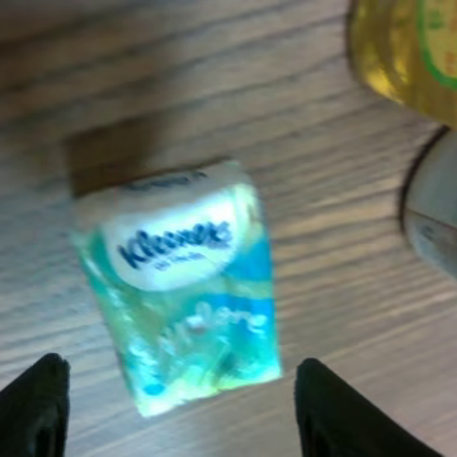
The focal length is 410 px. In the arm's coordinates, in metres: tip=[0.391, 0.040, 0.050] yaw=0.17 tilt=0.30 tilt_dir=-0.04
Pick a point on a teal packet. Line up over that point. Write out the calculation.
Teal packet: pixel (172, 239)
Spot straight below the gripper: (167, 311)
Gap right in the picture ≈ 0.002 m
Gap up in the picture ≈ 0.022 m
Picture right, in the arm's axes = (cos(yaw), sin(yaw)) = (cos(0.17), sin(0.17)) = (0.986, 0.169)
Picture up, in the arm's axes = (-sin(yaw), cos(yaw)) = (-0.169, 0.986)
Move = gap right × picture right + gap up × picture up = 0.002 × (0.986, 0.169) + 0.022 × (-0.169, 0.986) = (-0.002, 0.022) m
Target = tip + move = (0.391, 0.040) + (-0.002, 0.022) = (0.389, 0.062) m
Distance to move = √((-0.002)² + 0.022²) = 0.022 m
Lined up before the move (within 0.02 m)? 0.022 ≥ 0.02, so no
